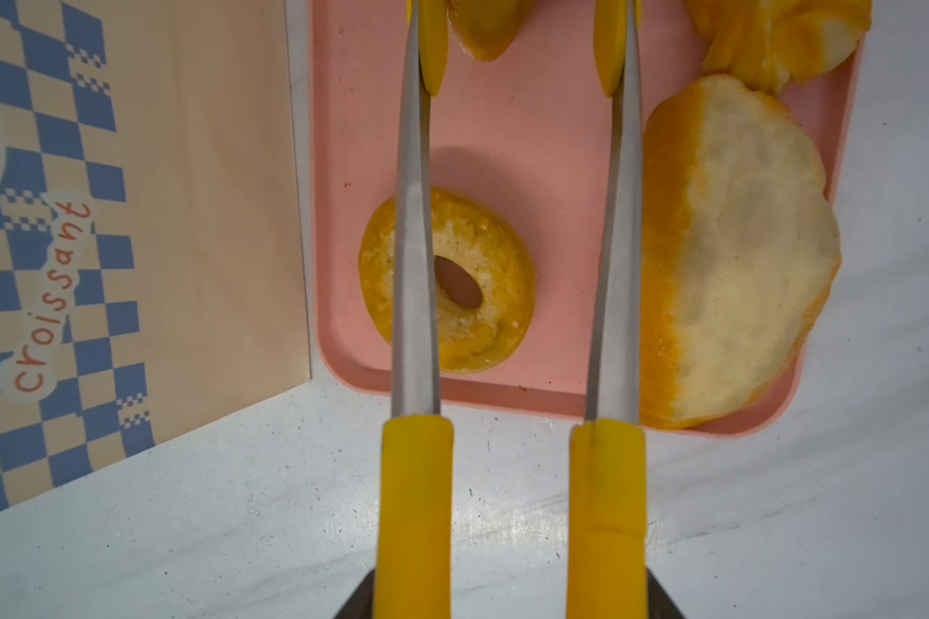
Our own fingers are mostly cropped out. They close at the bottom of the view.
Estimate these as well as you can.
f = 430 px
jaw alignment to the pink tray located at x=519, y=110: 3 mm right, then 92 mm up
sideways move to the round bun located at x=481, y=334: 16 mm left
